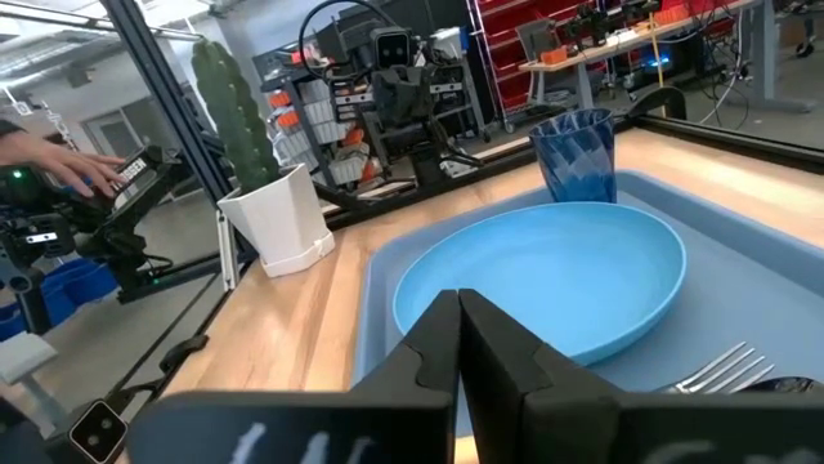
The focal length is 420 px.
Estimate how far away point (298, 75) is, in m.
2.573
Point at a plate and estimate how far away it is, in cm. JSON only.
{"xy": [576, 264], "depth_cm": 39.2}
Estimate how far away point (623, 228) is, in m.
0.395
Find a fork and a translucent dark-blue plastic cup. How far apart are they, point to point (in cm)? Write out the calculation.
Fork: pixel (697, 382), depth ≈ 25.1 cm
Translucent dark-blue plastic cup: pixel (573, 139), depth ≈ 42.1 cm
Difference across the image ≈ 18.7 cm
Depth difference = 42.1 − 25.1 = 17.0 cm
Total distance = √(difference across the image² + depth difference²) = √(18.7² + 17.0²) = 25.3 cm
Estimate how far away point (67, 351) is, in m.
3.056
